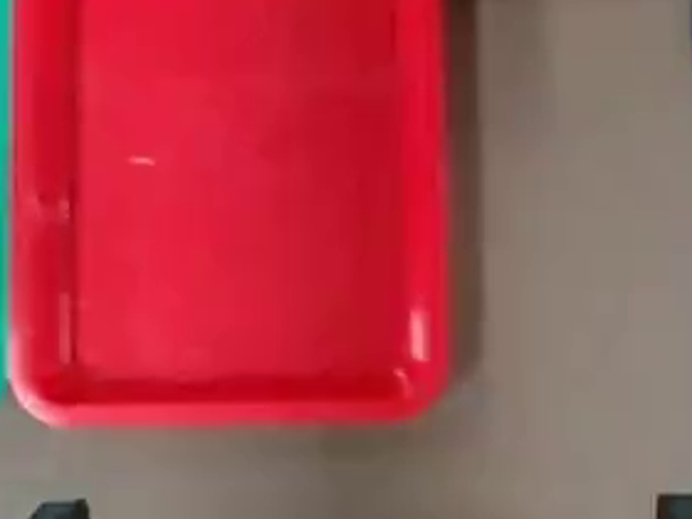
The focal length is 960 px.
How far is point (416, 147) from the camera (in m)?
0.58
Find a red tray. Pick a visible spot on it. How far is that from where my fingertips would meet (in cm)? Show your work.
Where the fingertips would meet: pixel (383, 502), depth ~ 15.6 cm
Red tray: pixel (231, 231), depth ~ 60.3 cm
Ahead = object depth - fingertip depth = 60.3 - 15.6 = 44.7 cm
Right of the fingertips ~ -12.0 cm
Down from the fingertips ~ -1.5 cm
Distance = sqrt(ahead**2 + right**2 + down**2) = sqrt(44.7**2 + (-12.0)**2 + (-1.5)**2) = 46.3 cm
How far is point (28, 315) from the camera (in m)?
0.57
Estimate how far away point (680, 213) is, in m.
0.60
